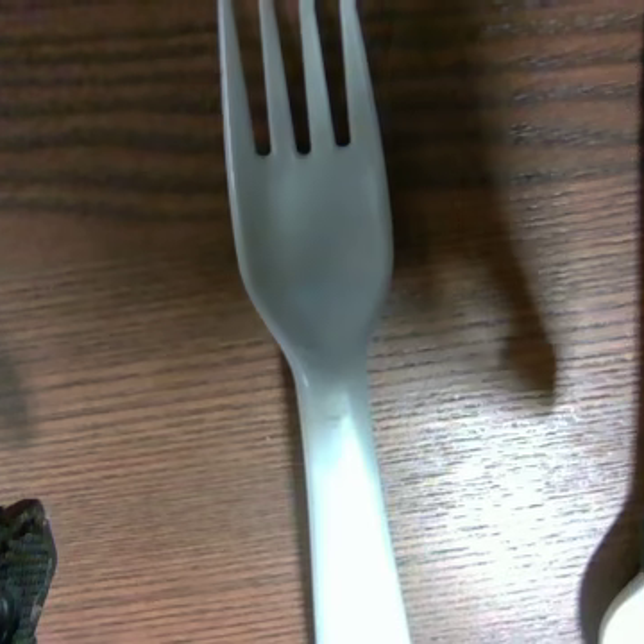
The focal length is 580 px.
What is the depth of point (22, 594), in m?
0.086
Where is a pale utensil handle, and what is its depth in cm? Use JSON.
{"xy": [360, 610], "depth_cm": 12.2}
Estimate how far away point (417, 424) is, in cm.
11.4
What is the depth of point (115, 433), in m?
0.111
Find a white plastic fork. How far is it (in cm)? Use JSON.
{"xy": [308, 197], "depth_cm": 9.4}
